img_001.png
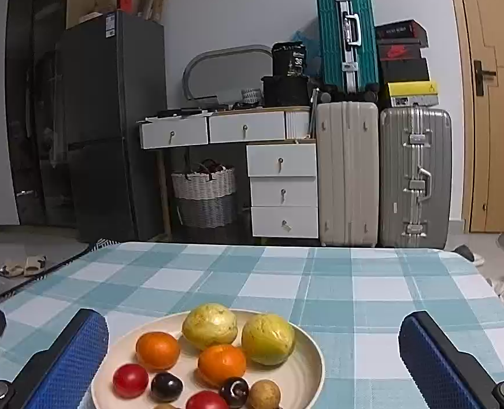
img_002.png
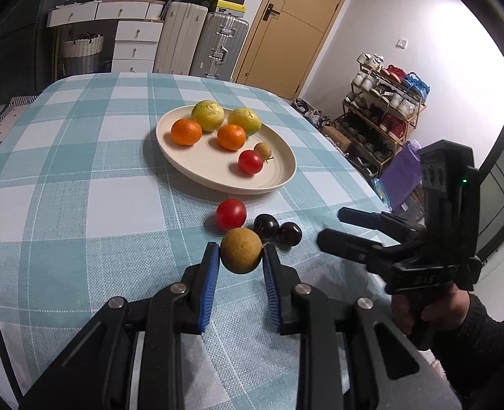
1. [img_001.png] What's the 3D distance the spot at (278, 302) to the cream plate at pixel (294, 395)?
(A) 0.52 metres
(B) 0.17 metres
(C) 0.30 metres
B
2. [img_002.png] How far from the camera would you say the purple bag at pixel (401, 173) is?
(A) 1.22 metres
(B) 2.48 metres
A
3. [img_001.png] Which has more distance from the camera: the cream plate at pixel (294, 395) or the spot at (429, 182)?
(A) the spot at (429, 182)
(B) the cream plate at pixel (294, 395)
A
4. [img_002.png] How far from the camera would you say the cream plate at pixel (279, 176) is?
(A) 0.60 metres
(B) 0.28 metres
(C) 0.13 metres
B
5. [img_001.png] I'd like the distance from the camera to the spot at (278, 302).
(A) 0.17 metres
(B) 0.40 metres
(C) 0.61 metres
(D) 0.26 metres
B
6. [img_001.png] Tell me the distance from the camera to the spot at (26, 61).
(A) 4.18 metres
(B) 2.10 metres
B
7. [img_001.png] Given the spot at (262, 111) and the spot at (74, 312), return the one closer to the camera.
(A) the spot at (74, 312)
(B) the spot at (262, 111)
A
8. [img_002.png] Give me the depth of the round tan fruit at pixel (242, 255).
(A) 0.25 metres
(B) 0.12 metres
B
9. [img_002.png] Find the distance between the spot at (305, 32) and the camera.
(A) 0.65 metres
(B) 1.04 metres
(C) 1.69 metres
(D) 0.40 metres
C
